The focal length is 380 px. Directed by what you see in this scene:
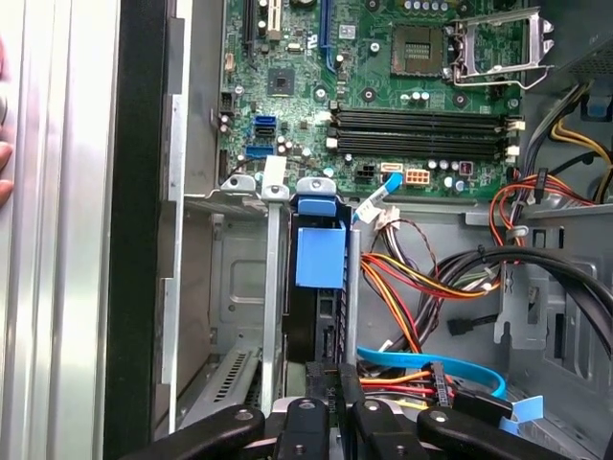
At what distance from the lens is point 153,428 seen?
15.5 cm

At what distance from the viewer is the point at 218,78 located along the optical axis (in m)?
0.304

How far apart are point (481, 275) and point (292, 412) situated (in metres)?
0.239

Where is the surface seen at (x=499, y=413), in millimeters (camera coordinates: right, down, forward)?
(57, 53, 112)

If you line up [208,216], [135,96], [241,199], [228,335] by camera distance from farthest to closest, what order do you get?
[228,335], [208,216], [241,199], [135,96]

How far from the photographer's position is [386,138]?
0.989 feet

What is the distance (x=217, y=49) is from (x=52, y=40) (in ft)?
0.501

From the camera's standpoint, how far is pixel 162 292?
0.156 meters

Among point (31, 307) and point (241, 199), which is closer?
point (241, 199)

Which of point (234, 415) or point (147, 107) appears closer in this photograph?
point (234, 415)

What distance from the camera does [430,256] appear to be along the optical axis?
0.318 m

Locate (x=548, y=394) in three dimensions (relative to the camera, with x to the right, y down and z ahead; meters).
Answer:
(0.170, 0.112, 0.263)

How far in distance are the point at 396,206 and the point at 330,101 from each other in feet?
0.330

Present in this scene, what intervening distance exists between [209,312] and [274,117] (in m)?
0.169

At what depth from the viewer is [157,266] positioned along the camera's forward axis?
6.05 inches

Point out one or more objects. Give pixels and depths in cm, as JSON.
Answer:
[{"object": "disk", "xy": [318, 257], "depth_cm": 16.8}]

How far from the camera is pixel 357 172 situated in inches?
11.91

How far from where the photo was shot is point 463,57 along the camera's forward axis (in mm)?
301
